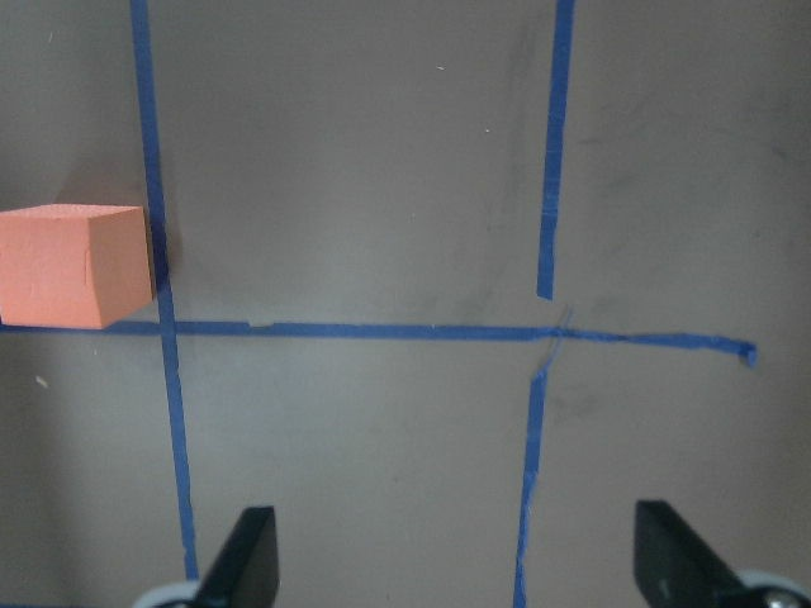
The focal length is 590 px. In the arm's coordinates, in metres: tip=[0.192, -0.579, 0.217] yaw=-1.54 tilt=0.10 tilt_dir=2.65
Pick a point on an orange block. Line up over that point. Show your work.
Orange block: at (74, 260)
Where the gripper would land: (446, 331)
Gap right in the image ≈ -0.200 m
Gap up in the image ≈ 0.055 m
Image right, in the arm's axes = (cos(yaw), sin(yaw)) = (cos(-1.54), sin(-1.54)) = (0.031, -1.000)
Image up, in the arm's axes = (-sin(yaw), cos(yaw)) = (1.000, 0.031)
Move = gap right × image right + gap up × image up = -0.200 × (0.031, -1.000) + 0.055 × (1.000, 0.031) = (0.049, 0.202) m
Goal = tip + move = (0.192, -0.579) + (0.049, 0.202) = (0.241, -0.377) m
Length of the move = √(0.049² + 0.202²) = 0.208 m
Lined up before moving (within 0.02 m)? 0.208 ≥ 0.02, so no
